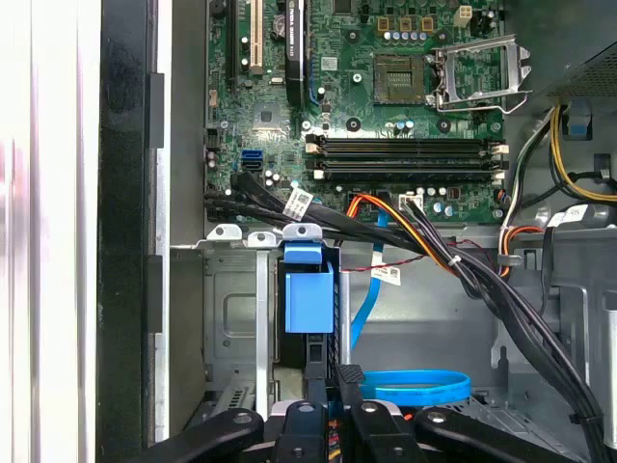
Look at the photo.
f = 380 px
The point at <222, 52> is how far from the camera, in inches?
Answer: 12.5 in
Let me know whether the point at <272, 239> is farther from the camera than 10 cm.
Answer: yes
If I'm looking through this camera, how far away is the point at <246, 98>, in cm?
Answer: 31.6 cm
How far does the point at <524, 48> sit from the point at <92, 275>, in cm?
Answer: 40.3 cm
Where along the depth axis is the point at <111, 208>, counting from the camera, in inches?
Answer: 6.0 in
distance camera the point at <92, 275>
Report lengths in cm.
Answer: 32.9 cm
